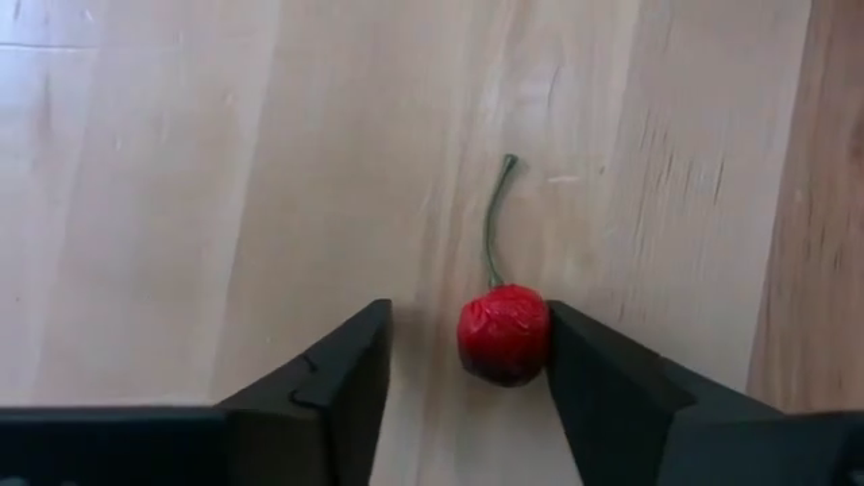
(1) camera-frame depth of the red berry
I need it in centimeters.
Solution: 9.1
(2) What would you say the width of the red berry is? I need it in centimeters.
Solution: 1.9
